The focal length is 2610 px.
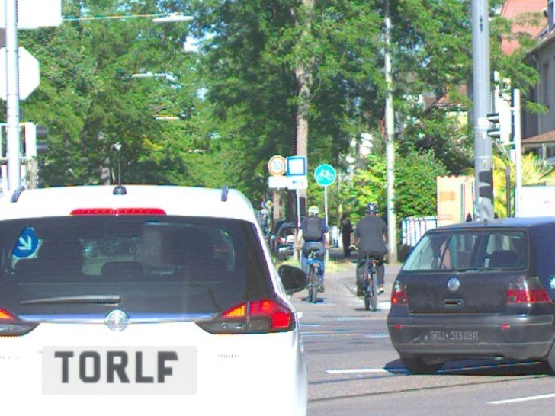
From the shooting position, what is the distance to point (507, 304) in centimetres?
2211

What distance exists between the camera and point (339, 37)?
7746 cm

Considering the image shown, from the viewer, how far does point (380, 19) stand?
76779 millimetres

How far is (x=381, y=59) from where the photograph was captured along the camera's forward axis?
78030mm

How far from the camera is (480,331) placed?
22.4m

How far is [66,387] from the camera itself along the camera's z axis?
11.8m

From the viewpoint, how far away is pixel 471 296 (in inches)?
879

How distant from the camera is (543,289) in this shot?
2220cm

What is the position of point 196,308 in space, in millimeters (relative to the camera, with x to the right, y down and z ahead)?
(-367, 455, 11824)

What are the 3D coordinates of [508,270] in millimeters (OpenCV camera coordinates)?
(1968, 535, 22280)

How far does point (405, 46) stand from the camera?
77.6 meters
